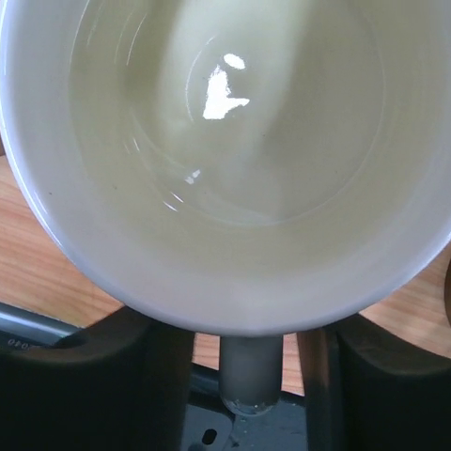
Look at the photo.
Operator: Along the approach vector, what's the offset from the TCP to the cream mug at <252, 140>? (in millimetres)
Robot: The remaining forward travel before the fingers are even with the cream mug at <252, 140> is 22 millimetres.
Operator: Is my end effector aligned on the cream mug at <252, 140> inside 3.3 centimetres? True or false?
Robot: false
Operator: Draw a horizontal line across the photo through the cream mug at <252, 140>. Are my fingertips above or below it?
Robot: In the photo, the fingertips are below the cream mug at <252, 140>.
